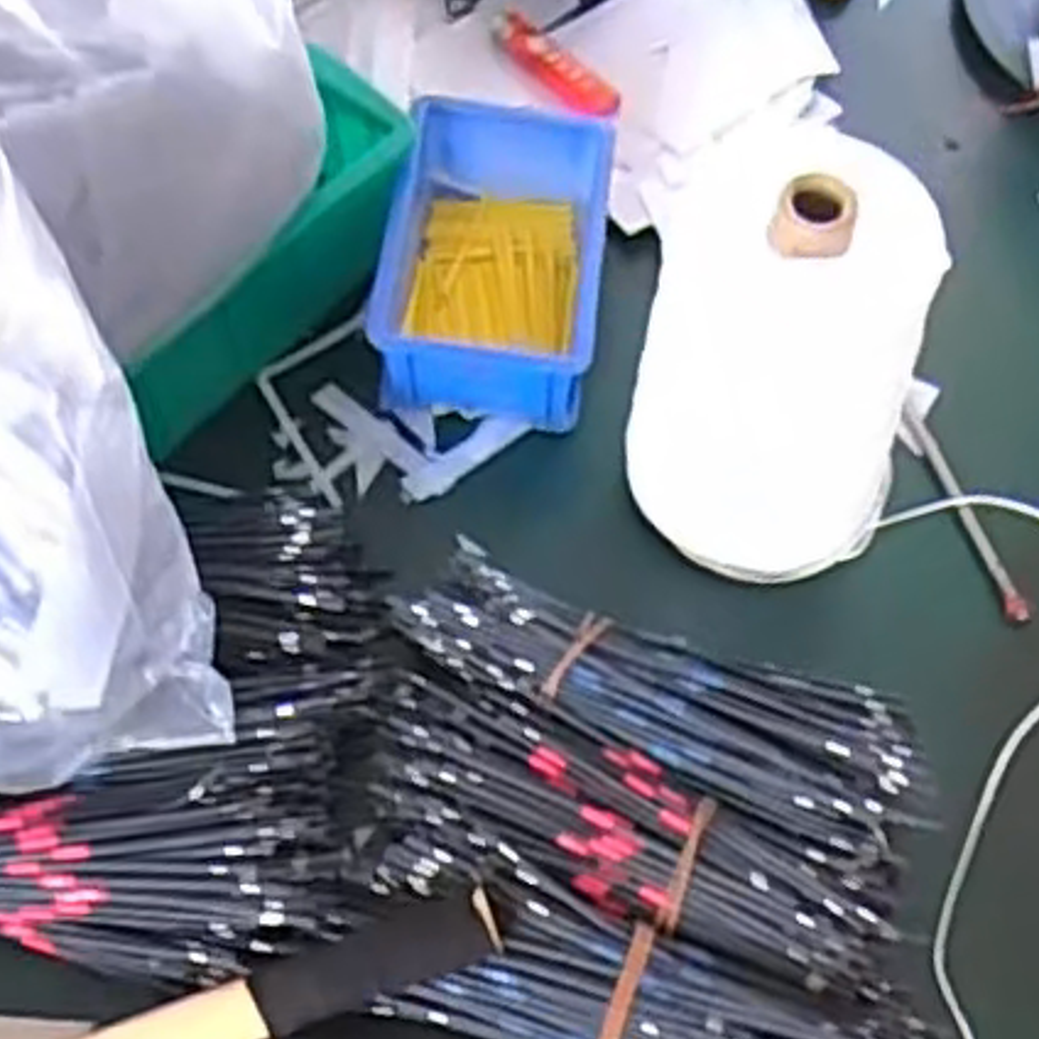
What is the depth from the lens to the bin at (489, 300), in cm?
64.5
